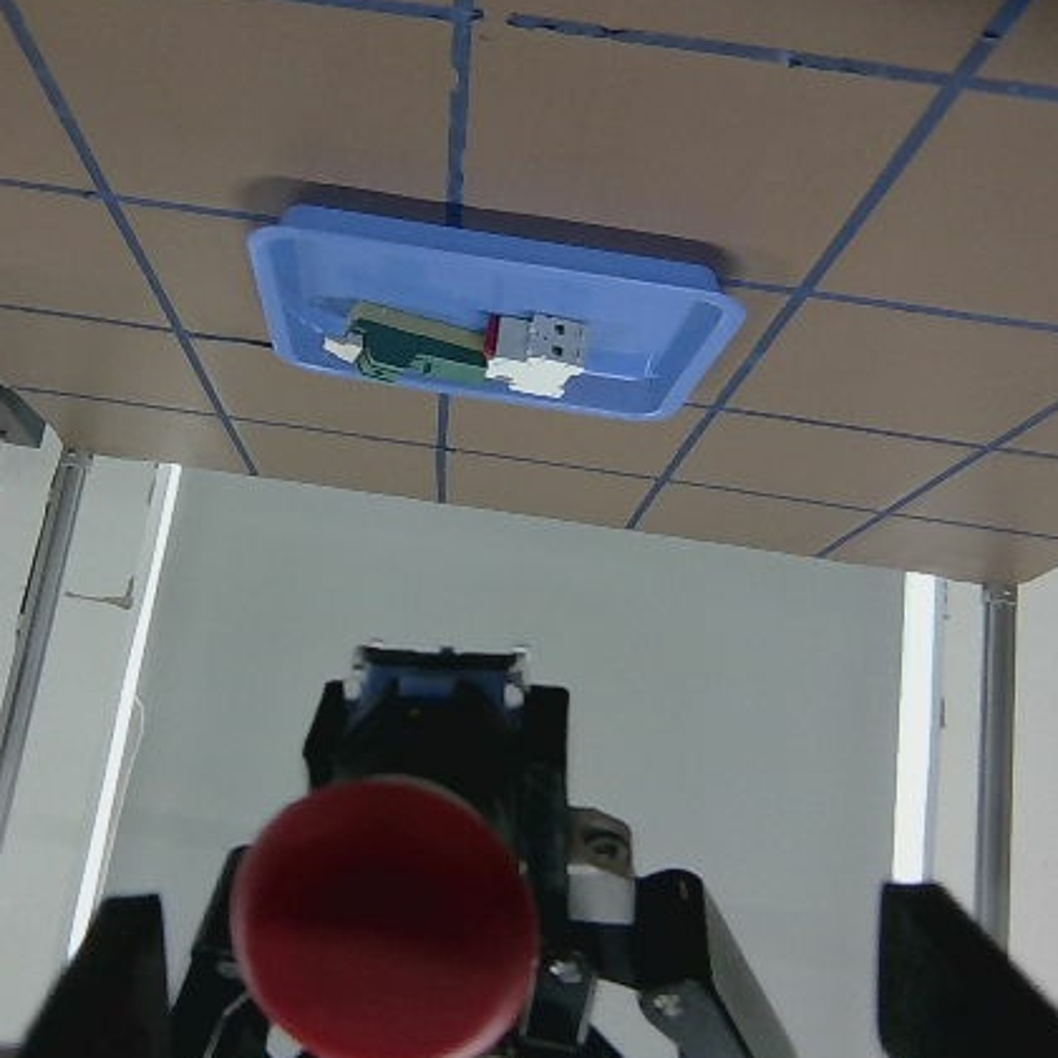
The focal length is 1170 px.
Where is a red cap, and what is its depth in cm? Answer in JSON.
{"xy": [386, 938], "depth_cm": 15.2}
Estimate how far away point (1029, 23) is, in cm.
51.2
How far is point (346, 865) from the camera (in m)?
0.154
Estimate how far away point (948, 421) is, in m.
0.973
